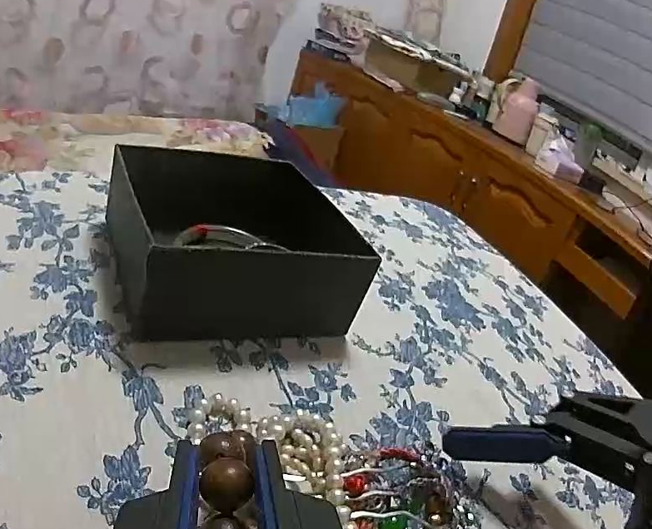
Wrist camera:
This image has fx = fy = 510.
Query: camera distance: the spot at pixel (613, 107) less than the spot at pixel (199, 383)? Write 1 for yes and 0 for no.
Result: 0
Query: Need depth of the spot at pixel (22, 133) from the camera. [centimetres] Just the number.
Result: 108.6
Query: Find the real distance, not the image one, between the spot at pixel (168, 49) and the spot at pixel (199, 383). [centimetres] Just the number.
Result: 207.0
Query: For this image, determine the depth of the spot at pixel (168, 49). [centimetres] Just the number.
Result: 196.4
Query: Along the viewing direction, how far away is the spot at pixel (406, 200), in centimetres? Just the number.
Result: 57.6
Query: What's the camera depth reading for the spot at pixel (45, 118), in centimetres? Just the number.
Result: 119.1
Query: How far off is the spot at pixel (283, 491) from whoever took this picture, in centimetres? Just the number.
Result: 9.3
